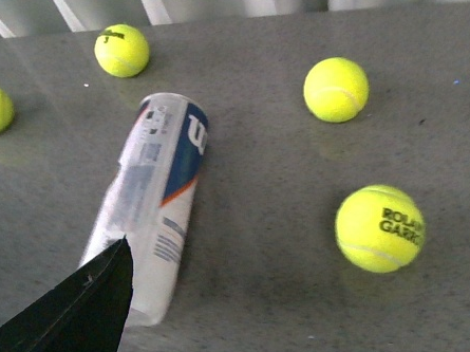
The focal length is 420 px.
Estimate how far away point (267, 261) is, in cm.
36.7
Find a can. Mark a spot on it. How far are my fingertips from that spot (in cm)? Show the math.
Where the fingertips would meet: pixel (299, 253), depth ~ 10.0 cm
Can: pixel (145, 209), depth ~ 34.1 cm
Forward = object depth - fingertip depth = 34.1 - 10.0 = 24.1 cm
Right of the fingertips ~ -10.6 cm
Down from the fingertips ~ 1.8 cm
Straight-line distance = sqrt(forward**2 + right**2 + down**2) = sqrt(24.1**2 + (-10.6)**2 + 1.8**2) = 26.4 cm
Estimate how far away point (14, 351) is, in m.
0.07
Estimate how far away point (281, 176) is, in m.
0.42
